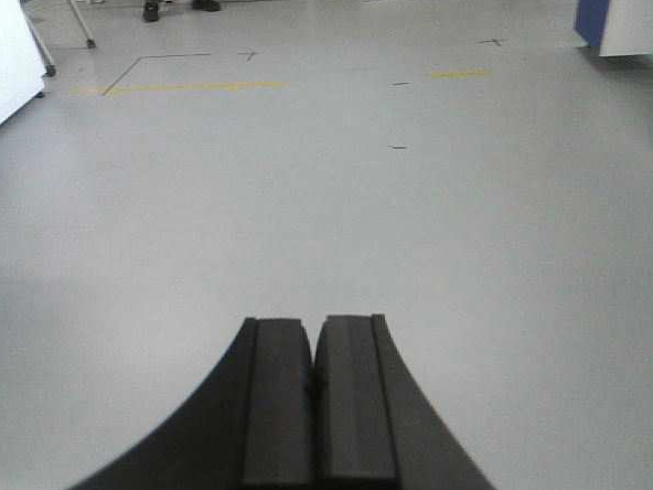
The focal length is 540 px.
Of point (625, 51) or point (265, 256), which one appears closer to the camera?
point (265, 256)

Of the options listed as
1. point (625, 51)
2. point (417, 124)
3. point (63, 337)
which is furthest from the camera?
point (625, 51)

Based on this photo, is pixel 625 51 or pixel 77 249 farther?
pixel 625 51

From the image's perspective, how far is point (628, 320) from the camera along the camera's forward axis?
1310mm

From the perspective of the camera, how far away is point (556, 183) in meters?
1.772

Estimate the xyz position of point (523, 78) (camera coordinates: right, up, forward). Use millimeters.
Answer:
(882, 746, 2442)

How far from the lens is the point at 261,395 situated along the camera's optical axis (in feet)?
0.371

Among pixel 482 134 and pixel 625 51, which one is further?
pixel 625 51

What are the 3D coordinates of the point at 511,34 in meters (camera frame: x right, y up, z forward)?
(0.993, 1.133, 2.917)

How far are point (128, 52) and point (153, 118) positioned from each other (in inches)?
41.30

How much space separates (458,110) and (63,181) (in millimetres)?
1571

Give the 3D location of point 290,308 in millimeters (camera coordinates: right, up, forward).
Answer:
(-92, -162, 1405)

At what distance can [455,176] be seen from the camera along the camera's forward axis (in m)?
1.848

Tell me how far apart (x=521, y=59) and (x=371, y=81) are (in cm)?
74.9

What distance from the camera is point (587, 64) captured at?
2520 millimetres

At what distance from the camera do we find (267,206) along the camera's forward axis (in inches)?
69.92

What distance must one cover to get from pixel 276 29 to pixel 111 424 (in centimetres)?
275.7

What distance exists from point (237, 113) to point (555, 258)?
58.27 inches

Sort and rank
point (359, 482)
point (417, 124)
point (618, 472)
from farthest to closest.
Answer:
point (417, 124)
point (618, 472)
point (359, 482)

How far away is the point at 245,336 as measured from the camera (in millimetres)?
140

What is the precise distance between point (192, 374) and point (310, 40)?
2383 millimetres

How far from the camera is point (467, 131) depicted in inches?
82.25

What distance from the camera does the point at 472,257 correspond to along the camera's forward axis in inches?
59.66
